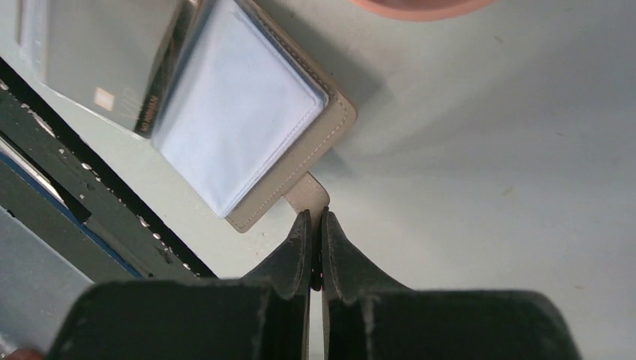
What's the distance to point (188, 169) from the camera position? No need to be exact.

I'd estimate 17 cm.

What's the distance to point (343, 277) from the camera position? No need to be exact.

I'd estimate 7 cm.

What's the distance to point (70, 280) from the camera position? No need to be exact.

I'd estimate 31 cm.

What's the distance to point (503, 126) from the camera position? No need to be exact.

I'd estimate 14 cm.

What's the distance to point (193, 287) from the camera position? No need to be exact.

I'd estimate 3 cm.

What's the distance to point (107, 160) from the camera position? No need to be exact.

I'd estimate 21 cm.

